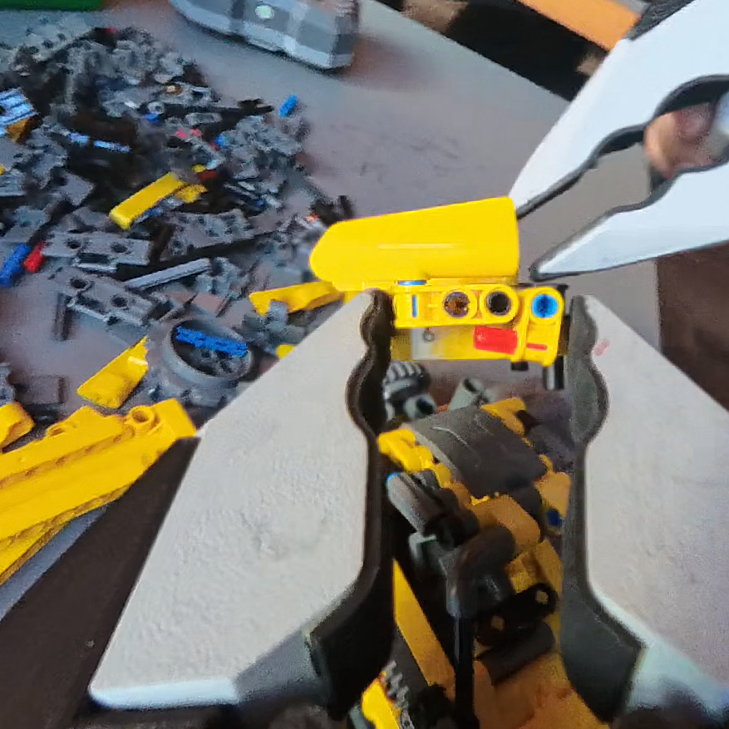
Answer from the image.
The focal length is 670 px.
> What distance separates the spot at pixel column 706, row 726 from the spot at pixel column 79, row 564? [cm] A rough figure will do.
7
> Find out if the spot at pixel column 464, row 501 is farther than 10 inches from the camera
no
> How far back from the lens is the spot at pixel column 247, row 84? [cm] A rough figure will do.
39
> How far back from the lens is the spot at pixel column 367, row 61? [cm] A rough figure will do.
45
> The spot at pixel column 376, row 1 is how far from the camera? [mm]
564
